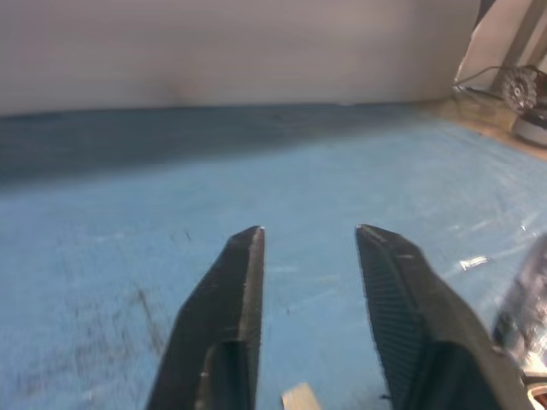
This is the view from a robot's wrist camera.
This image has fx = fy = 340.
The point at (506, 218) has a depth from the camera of 359 mm.
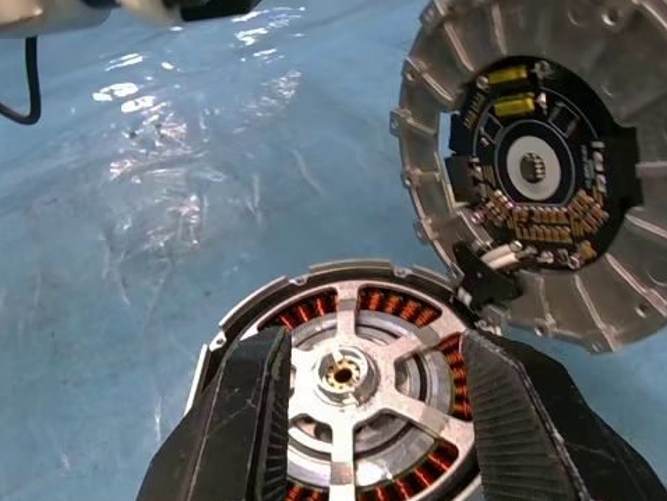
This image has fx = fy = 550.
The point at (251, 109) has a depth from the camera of 366 mm.
